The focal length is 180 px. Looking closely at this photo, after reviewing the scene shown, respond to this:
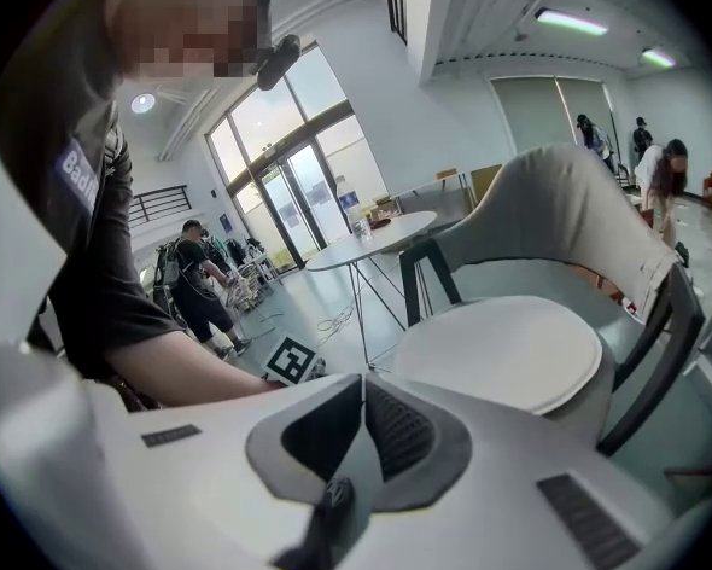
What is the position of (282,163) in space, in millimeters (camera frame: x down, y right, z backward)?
(-2527, -1535, -3254)

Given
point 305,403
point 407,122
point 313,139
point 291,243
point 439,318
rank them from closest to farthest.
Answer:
point 305,403 → point 439,318 → point 407,122 → point 313,139 → point 291,243

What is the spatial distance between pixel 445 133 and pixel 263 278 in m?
4.38

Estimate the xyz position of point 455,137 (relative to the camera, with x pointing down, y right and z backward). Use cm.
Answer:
(-241.6, 160.6, -224.5)

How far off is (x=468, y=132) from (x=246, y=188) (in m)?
4.69

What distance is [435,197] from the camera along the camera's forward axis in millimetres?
2692

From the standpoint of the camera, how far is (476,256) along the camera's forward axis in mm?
439

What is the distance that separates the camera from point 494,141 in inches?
83.50

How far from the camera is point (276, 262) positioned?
4.42 m

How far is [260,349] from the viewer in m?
1.80

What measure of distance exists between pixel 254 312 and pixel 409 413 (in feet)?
11.19

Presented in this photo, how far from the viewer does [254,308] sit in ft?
9.24

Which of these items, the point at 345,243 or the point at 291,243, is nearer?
the point at 345,243

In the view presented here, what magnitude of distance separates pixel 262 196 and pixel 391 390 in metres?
4.64

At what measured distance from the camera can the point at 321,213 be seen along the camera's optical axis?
11.872ft

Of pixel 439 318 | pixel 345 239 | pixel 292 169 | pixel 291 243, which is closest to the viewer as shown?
pixel 439 318

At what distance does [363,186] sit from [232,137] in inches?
137.05

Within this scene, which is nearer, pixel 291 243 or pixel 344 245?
pixel 344 245

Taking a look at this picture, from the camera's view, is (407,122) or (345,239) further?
(407,122)

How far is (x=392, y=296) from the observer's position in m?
1.61

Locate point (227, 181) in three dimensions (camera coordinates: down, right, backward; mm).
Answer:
(-2553, -3202, -3639)

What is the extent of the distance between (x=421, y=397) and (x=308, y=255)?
169.62 inches

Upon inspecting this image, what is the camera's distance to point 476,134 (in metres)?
2.14
